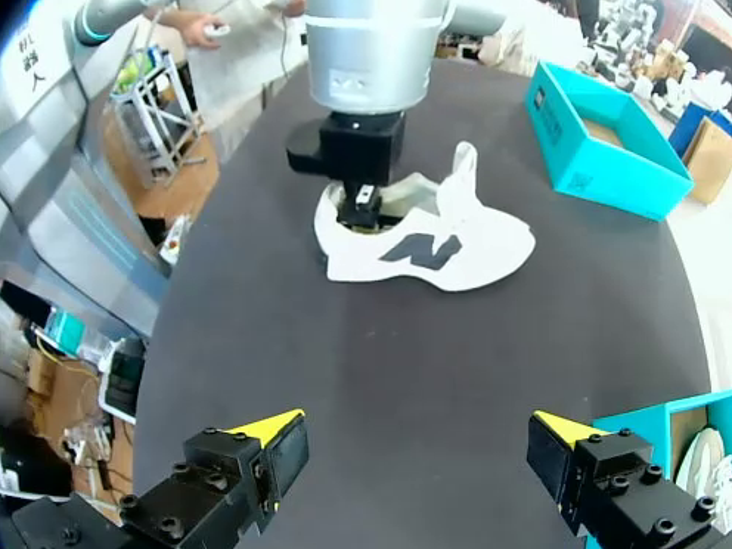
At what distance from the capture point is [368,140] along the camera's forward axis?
0.247 meters

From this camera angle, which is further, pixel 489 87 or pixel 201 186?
pixel 201 186

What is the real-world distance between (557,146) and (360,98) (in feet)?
1.539

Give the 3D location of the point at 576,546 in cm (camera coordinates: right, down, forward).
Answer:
(25.1, 34.7, 20.8)

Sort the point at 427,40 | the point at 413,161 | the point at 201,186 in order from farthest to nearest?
1. the point at 201,186
2. the point at 413,161
3. the point at 427,40

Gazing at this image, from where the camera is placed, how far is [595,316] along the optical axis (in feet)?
1.198

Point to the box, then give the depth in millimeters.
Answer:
(605,133), 601 millimeters

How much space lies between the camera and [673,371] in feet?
0.987

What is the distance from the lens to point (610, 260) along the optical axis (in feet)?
1.348

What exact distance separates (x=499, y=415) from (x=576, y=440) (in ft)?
0.961

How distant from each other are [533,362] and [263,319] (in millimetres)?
360

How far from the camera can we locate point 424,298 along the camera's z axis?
1.306ft

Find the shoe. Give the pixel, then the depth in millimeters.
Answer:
[430,247], 361 millimeters

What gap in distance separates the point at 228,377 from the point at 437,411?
26.9 cm

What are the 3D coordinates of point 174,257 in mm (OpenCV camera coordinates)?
(-657, -72, 918)

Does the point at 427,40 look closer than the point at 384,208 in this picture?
Yes

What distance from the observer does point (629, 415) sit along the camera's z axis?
8.85 inches

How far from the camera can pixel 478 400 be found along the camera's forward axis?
1.077 feet

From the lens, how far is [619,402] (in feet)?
0.977
